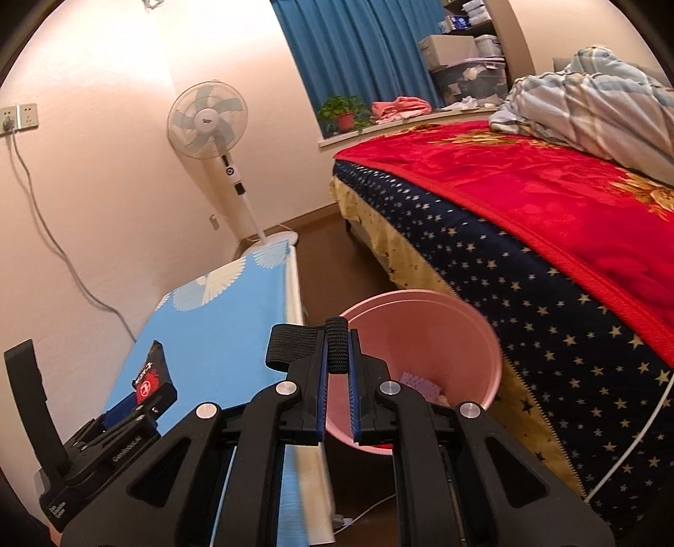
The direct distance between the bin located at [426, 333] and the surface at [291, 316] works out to 225 mm.
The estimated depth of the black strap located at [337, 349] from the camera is 124 mm.
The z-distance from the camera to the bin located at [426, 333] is 404 mm.
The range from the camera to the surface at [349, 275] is 1126 mm.
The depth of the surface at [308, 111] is 1378 mm.
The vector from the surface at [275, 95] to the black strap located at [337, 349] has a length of 1677 mm.
